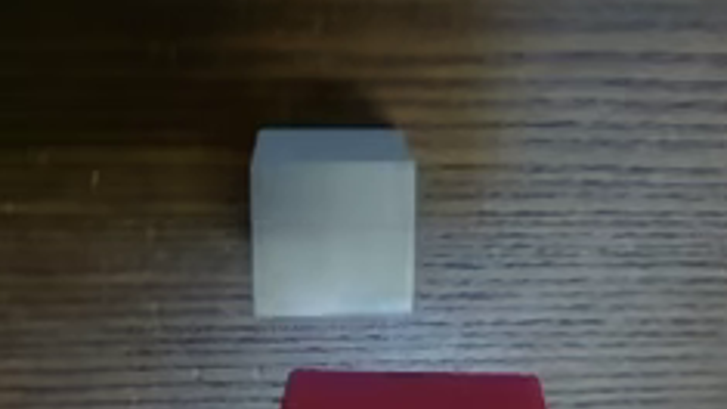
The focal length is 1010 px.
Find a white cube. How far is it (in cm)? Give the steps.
Position in the image: (329, 171)
Edges: (252, 221), (412, 221)
Size in the image = 412 - 252 = 160 px
Real size ≈ 2.6 cm
Distance = focal length · real size / size in the image = 1010 · 2.6 / 160 = 16.4 cm
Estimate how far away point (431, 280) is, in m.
0.190
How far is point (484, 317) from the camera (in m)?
0.192
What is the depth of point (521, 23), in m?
0.180
